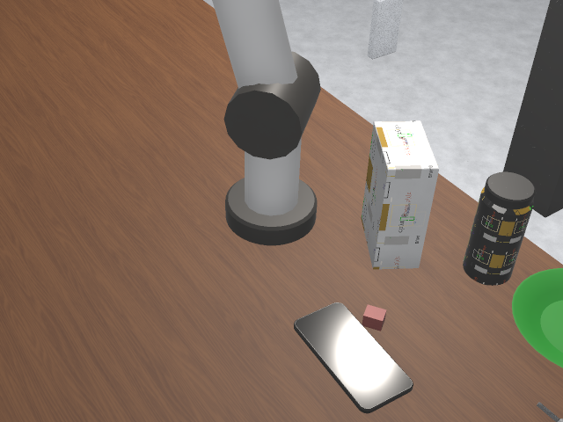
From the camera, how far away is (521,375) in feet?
2.911

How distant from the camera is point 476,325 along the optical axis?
0.945m

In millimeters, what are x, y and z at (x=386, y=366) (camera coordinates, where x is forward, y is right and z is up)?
(882, 123, -182)

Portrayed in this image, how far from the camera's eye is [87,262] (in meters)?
1.010

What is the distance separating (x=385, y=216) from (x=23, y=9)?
101.8 cm

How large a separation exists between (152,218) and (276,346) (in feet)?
0.962

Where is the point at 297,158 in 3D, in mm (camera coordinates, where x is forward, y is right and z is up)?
(1006, 22, 70)

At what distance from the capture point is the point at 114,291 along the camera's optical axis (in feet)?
3.187

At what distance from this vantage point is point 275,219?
40.80 inches

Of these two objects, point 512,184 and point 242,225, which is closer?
point 512,184

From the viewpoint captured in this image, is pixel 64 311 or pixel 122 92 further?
pixel 122 92

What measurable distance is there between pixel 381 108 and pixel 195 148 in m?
1.674

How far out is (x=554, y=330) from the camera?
0.938m

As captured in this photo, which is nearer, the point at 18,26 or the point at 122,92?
the point at 122,92

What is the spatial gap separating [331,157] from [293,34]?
6.949 ft

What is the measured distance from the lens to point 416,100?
284.0cm

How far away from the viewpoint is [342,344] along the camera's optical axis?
905 mm
